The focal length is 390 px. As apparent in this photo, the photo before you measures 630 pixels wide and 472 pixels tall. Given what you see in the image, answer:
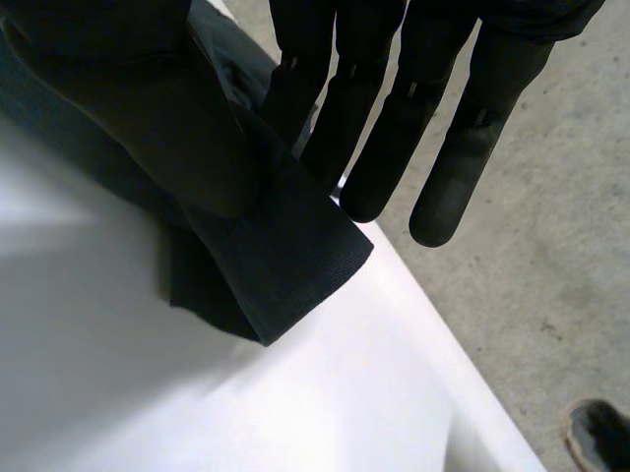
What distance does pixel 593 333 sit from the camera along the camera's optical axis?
0.474m

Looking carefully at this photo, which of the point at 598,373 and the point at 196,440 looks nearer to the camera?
the point at 196,440

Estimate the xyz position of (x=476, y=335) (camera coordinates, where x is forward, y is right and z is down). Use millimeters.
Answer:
(528, 226, 141)

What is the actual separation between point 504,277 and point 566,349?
4.49 inches

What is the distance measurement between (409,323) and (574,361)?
25.0cm

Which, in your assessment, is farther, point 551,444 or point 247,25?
point 247,25

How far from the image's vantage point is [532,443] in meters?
0.509

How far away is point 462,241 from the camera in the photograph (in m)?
0.527

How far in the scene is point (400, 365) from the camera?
1.037ft

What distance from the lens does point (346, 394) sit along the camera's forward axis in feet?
0.752

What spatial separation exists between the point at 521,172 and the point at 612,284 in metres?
0.171

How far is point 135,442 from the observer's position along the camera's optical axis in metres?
0.127

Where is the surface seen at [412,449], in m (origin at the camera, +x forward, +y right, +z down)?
(0.253, 0.067, 0.143)

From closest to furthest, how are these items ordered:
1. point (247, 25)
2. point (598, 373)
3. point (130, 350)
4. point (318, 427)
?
1. point (130, 350)
2. point (318, 427)
3. point (598, 373)
4. point (247, 25)

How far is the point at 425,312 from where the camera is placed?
1.600 ft

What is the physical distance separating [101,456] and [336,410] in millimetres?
127

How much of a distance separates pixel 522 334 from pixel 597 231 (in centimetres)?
15.8

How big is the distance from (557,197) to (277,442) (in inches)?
18.32

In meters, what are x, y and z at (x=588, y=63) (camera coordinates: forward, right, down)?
(0.457, 0.329, -0.202)

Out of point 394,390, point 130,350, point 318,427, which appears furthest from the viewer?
point 394,390

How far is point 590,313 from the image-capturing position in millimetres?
473

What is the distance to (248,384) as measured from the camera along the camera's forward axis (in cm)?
17.6

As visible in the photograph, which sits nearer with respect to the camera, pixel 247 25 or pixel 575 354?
pixel 575 354
